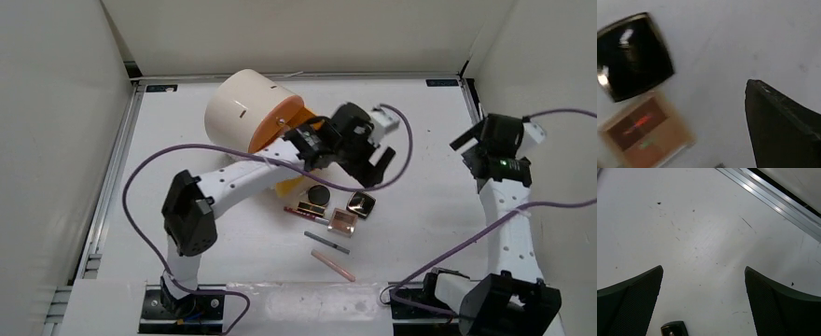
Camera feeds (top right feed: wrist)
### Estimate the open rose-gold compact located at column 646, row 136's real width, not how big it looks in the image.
67 mm wide.

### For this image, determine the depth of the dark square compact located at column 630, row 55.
312 mm or so.

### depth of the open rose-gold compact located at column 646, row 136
The open rose-gold compact located at column 646, row 136 sits about 328 mm away.

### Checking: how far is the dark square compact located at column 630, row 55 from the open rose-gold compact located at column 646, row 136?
About 78 mm.

